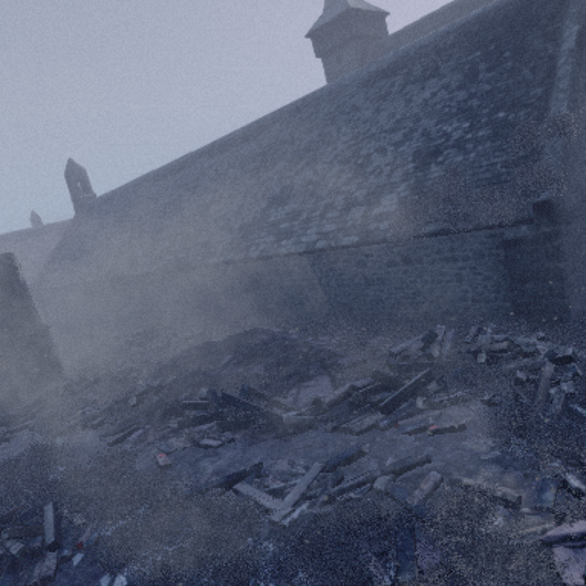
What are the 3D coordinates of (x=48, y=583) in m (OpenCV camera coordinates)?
(-3.78, 4.51, 7.58)

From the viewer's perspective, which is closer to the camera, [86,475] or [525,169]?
[86,475]

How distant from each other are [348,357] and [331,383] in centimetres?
121

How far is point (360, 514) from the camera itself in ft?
21.3

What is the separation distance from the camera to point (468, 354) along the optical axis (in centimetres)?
1050

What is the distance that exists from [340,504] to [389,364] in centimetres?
447

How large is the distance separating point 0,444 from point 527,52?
18.9 meters

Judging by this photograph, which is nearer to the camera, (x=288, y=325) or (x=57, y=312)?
(x=288, y=325)

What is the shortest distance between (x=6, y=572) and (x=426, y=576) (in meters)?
6.49

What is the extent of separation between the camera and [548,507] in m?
6.10

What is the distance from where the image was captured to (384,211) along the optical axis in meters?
15.0

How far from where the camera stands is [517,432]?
7685 mm

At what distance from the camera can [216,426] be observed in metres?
10.9

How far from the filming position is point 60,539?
8.31 metres

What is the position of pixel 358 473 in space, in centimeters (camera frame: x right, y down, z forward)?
(111, 303, 811)

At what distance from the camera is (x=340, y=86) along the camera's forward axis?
21567 millimetres

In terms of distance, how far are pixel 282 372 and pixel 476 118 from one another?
30.0 ft

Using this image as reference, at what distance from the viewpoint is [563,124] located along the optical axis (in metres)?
11.4

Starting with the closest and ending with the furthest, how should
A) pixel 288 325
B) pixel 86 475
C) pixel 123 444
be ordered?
pixel 86 475, pixel 123 444, pixel 288 325

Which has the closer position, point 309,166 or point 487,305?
point 487,305

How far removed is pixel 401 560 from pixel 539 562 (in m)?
1.53

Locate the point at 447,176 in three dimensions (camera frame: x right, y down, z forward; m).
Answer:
(4.19, -3.13, 13.18)

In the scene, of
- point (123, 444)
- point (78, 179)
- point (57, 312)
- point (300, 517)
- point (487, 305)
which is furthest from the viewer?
point (78, 179)
